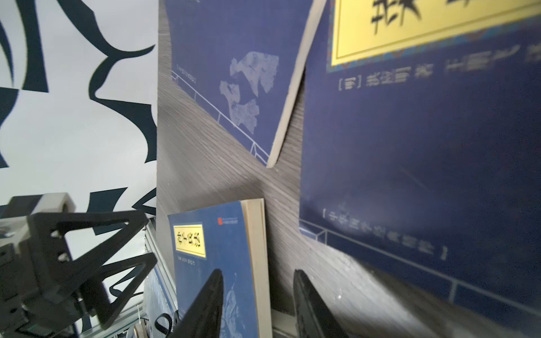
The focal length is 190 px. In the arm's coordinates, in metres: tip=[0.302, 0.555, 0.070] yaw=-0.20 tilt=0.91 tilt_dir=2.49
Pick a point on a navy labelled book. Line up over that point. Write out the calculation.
Navy labelled book: pixel (218, 234)
Going straight down, the gripper lands at: (307, 248)
Error right in the picture ≈ -0.071 m
Error up in the picture ≈ -0.007 m (as if seen from straight overhead; perspective puts the point's pixel above the landing spot)
Picture right, in the arm's axes = (cos(yaw), sin(yaw)) = (cos(-0.20), sin(-0.20)) = (0.980, -0.199)
Picture up, in the arm's axes = (-sin(yaw), cos(yaw)) = (0.199, 0.980)
Move = error right × picture right + error up × picture up = -0.071 × (0.980, -0.199) + (-0.007) × (0.199, 0.980) = (-0.071, 0.007) m
Target = tip + move = (0.302, 0.555) + (-0.071, 0.007) = (0.231, 0.562) m
Distance to move = √((-0.071)² + 0.007²) = 0.071 m
Lined up already (within 0.02 m)? 0.071 ≥ 0.02, so no
